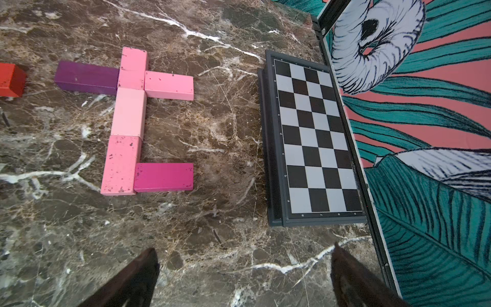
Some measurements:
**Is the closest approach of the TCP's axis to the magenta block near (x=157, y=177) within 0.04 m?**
no

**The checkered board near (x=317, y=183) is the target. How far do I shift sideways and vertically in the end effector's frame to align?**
right 0.097 m, then down 0.043 m

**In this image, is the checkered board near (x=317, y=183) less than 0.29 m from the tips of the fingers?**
yes

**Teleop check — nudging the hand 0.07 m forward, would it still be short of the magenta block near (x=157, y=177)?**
yes

